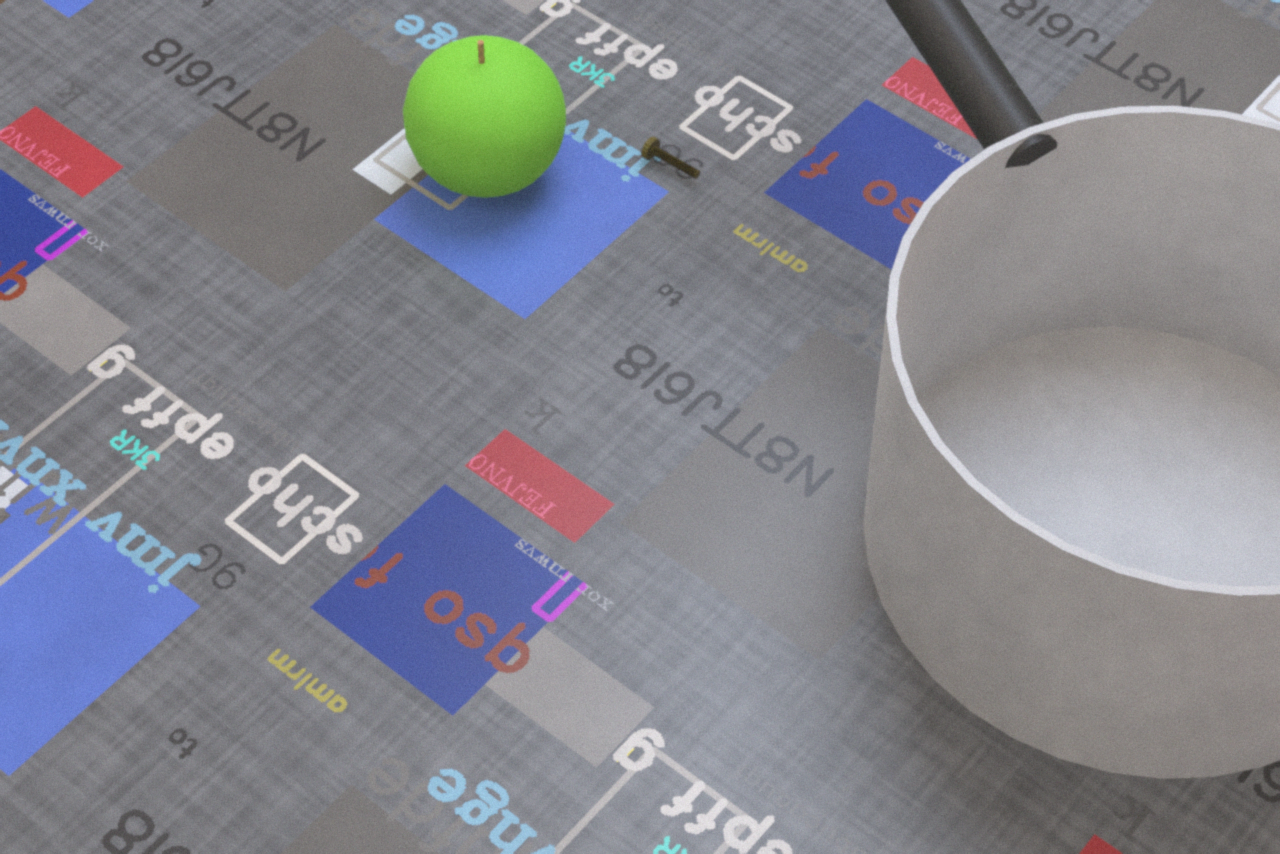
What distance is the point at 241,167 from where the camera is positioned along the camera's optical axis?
0.933 m

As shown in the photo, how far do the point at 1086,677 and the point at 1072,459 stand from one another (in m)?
0.133

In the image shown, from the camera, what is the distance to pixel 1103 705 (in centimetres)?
74.1

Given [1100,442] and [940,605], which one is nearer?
[940,605]

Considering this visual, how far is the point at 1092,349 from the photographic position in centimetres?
87.7

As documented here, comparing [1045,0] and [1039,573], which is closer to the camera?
[1039,573]

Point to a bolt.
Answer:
(656, 151)

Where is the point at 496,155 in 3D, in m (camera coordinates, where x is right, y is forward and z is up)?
(-0.054, 0.886, 0.103)

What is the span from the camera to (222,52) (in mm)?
973

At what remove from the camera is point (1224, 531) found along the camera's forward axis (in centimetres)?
82.7

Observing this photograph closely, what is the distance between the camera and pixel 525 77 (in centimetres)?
88.8

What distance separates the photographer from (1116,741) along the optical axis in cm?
75.6

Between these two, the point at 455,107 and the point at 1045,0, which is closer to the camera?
the point at 455,107

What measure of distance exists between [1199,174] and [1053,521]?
0.433ft

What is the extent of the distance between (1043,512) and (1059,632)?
0.383 ft

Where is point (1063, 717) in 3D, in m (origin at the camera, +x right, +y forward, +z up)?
(0.137, 0.755, -0.094)

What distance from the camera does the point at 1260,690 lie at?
2.381 ft

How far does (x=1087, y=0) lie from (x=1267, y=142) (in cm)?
21.9
